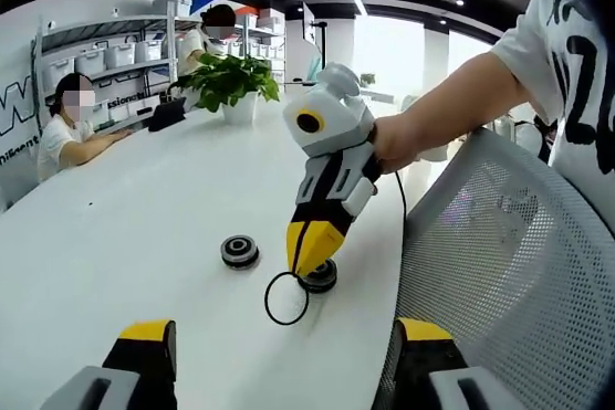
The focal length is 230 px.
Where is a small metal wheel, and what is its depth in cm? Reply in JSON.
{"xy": [238, 249], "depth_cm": 25.6}
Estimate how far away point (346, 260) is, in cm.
27.3
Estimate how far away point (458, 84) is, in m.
0.21
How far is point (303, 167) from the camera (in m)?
0.49
